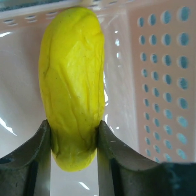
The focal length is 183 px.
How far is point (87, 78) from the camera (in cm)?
11.2
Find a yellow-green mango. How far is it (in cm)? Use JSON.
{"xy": [73, 84], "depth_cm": 10.9}
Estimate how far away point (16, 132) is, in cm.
18.3
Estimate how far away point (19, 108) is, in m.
0.176
